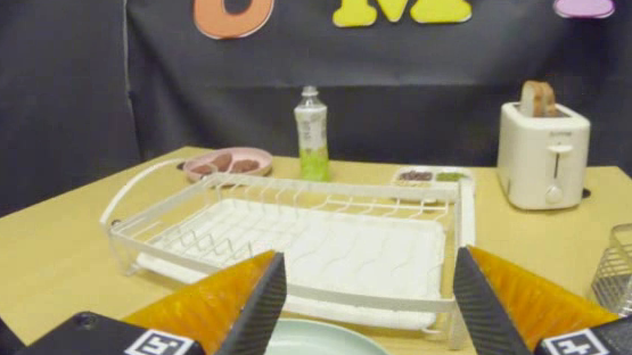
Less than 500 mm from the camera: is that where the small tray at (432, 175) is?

no

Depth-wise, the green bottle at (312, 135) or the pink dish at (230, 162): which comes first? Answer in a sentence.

The green bottle at (312, 135) and the pink dish at (230, 162) differ in depth, and the closer of them is the green bottle.

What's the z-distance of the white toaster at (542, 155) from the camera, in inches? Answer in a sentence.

The white toaster at (542, 155) lies at roughly 18.5 in from the camera.

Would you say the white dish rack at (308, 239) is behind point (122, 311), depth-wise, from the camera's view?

yes

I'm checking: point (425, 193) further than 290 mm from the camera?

yes

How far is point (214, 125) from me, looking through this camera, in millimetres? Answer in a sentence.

The camera sees point (214, 125) at a depth of 1041 mm.

